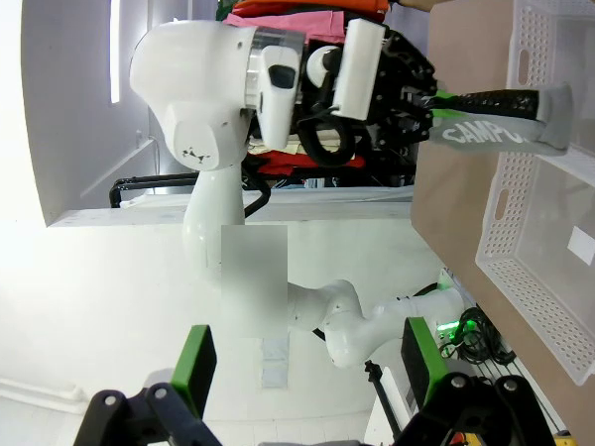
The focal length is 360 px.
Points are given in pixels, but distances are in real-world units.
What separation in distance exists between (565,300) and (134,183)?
2068 mm

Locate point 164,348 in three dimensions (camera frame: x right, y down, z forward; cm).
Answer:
(-82.5, 77.1, 203.5)

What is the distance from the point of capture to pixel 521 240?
0.515 meters

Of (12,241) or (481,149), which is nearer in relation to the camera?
(481,149)

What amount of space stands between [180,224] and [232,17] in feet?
3.538

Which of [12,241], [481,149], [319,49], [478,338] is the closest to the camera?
[319,49]

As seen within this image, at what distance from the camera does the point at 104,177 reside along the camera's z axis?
2.450 meters

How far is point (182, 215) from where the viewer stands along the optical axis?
1.876 metres

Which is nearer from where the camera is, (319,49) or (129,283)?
(319,49)

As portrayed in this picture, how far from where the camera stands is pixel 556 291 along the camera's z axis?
1.400 ft

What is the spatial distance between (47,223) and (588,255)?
2.201 m

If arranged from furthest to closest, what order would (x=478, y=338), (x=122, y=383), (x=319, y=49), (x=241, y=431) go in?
(x=241, y=431)
(x=122, y=383)
(x=478, y=338)
(x=319, y=49)

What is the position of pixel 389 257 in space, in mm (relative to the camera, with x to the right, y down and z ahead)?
(506, 189, 1946)

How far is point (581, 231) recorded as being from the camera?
0.378m

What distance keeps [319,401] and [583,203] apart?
96.10 inches

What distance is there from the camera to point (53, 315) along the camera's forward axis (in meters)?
1.875

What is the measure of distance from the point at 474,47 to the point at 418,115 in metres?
0.407

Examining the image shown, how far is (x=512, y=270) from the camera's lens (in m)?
0.503

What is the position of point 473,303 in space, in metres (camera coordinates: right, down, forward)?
(0.459, 0.211, 0.851)

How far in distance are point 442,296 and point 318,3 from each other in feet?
4.678

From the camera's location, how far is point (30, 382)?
2.073 metres

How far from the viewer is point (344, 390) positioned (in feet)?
7.808

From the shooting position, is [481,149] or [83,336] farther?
[83,336]
